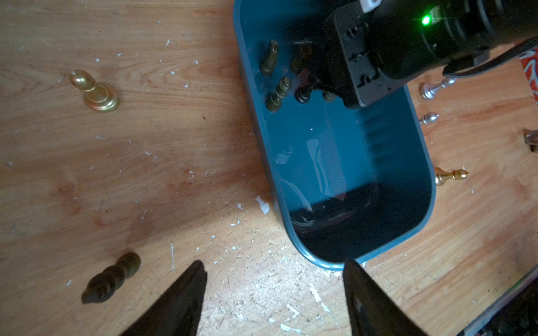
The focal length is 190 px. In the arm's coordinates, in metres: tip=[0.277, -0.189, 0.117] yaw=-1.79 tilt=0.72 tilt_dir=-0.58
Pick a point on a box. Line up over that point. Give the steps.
Box: at (349, 163)
Spot straight below the gripper: (242, 236)
Error right in the image ≈ 0.131 m
Error up in the image ≈ 0.076 m
Image right, in the arm's axes = (cos(yaw), sin(yaw)) = (cos(-1.79), sin(-1.79)) = (-0.217, -0.976)
Image up, in the arm's axes = (-sin(yaw), cos(yaw)) = (0.976, -0.217)
Move = error right · image right + error up · image up = 0.131 · (-0.217, -0.976) + 0.076 · (0.976, -0.217) = (0.046, -0.144) m
Goal = tip + move = (0.277, -0.189) + (0.046, -0.144) = (0.323, -0.333) m
Length of the move = √(0.046² + (-0.144)²) = 0.151 m
Lined up to begin with (within 0.02 m)? 0.151 ≥ 0.02, so no
